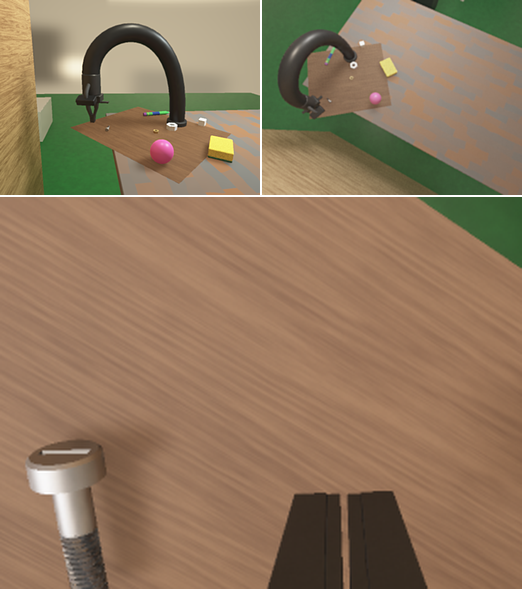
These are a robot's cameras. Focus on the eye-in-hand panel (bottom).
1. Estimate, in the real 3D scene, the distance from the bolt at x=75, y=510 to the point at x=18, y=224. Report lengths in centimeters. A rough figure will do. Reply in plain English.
The direct distance between the bolt at x=75, y=510 and the point at x=18, y=224 works out to 6 centimeters.
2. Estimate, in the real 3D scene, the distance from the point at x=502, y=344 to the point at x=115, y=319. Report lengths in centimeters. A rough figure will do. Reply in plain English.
The direct distance between the point at x=502, y=344 and the point at x=115, y=319 works out to 8 centimeters.
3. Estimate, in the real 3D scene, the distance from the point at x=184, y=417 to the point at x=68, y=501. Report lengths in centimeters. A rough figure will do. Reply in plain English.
The direct distance between the point at x=184, y=417 and the point at x=68, y=501 works out to 3 centimeters.
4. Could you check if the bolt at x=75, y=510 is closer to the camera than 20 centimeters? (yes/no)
yes
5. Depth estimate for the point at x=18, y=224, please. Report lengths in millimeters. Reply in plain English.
Seen from the camera, the point at x=18, y=224 lies at a depth of 131 millimeters.
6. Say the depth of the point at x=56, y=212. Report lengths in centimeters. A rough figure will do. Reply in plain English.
The distance from the camera to the point at x=56, y=212 is 13 centimeters.
